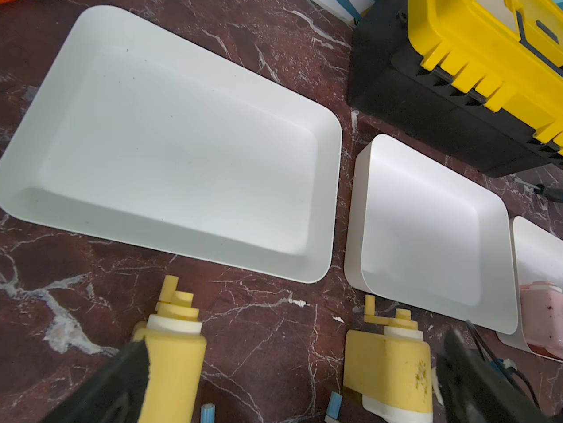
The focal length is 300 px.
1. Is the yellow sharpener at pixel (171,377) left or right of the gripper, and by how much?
left 7.1 cm
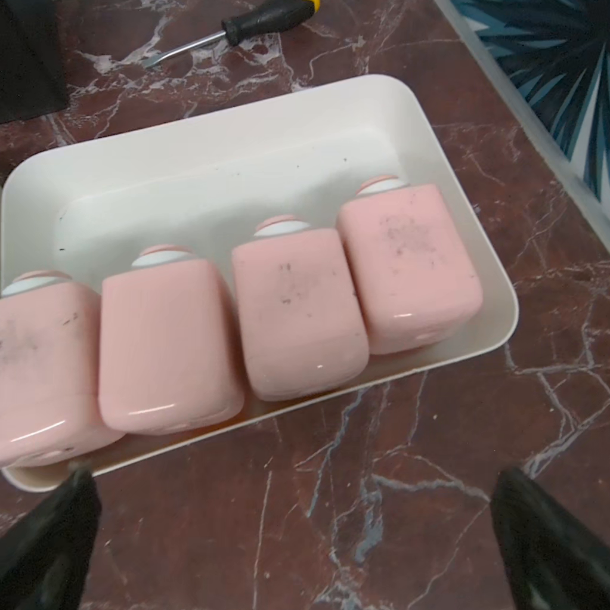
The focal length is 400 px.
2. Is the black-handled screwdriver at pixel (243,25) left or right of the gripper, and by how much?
left 4.5 cm
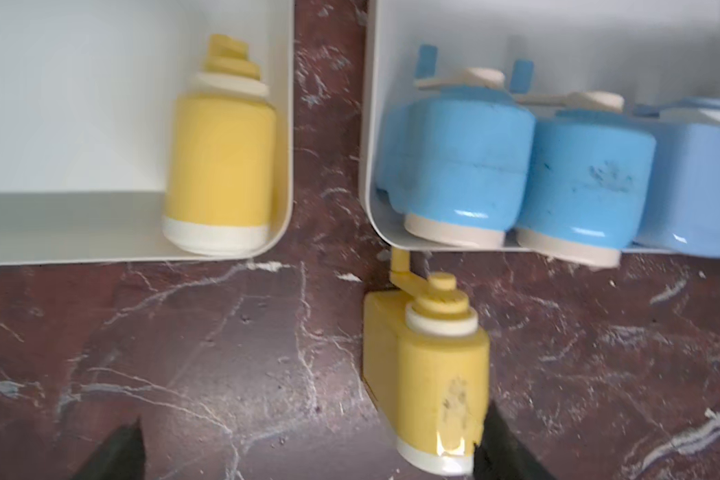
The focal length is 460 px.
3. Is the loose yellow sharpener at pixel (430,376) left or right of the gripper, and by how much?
right 5.7 cm
